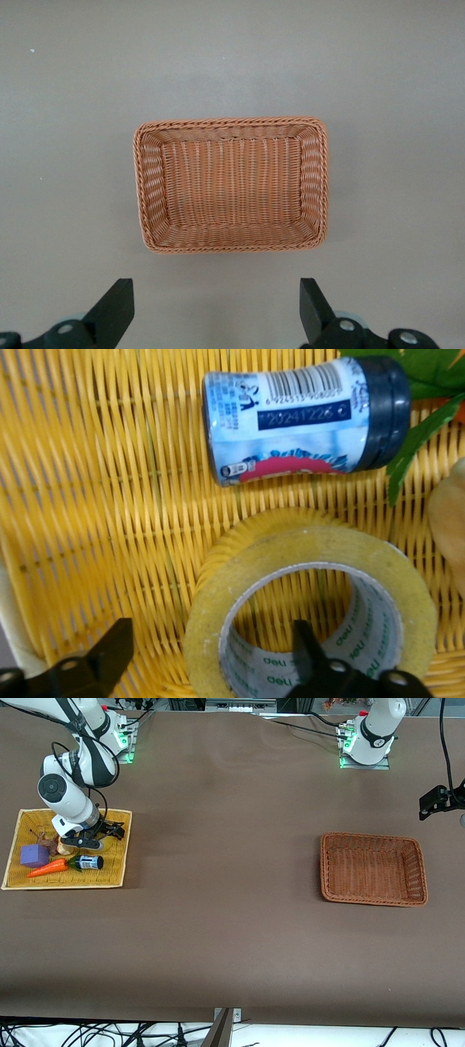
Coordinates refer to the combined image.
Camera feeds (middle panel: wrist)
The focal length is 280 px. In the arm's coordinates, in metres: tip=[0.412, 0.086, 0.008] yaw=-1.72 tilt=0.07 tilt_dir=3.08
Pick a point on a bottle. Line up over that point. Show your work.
Bottle: at (305, 417)
Where the gripper would land: (215, 627)
Error right in the picture ≈ 0.037 m
Error up in the picture ≈ 0.108 m
Picture right, in the arm's axes = (cos(yaw), sin(yaw)) = (cos(-1.72), sin(-1.72)) = (-0.149, -0.989)
Picture up, in the arm's axes = (-sin(yaw), cos(yaw)) = (0.989, -0.149)
Move = error right × picture right + error up × picture up = 0.037 × (-0.149, -0.989) + 0.108 × (0.989, -0.149) = (0.101, -0.053) m
Target = tip + move = (0.412, 0.086) + (0.101, -0.053) = (0.513, 0.033) m
Length of the move = √(0.101² + (-0.053)²) = 0.114 m
Lined up before the move (within 0.02 m)? 0.114 ≥ 0.02, so no
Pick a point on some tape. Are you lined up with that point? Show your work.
Tape: at (309, 589)
Where the gripper would land: (215, 627)
Error right in the picture ≈ 0.057 m
Error up in the picture ≈ 0.017 m
Picture right, in the arm's axes = (cos(yaw), sin(yaw)) = (cos(-1.72), sin(-1.72)) = (-0.149, -0.989)
Picture up, in the arm's axes = (-sin(yaw), cos(yaw)) = (0.989, -0.149)
Move = error right × picture right + error up × picture up = 0.057 × (-0.149, -0.989) + 0.017 × (0.989, -0.149) = (0.008, -0.059) m
Target = tip + move = (0.412, 0.086) + (0.008, -0.059) = (0.420, 0.027) m
Length of the move = √(0.008² + (-0.059)²) = 0.060 m
Lined up (within 0.02 m)? 0.060 ≥ 0.02, so no
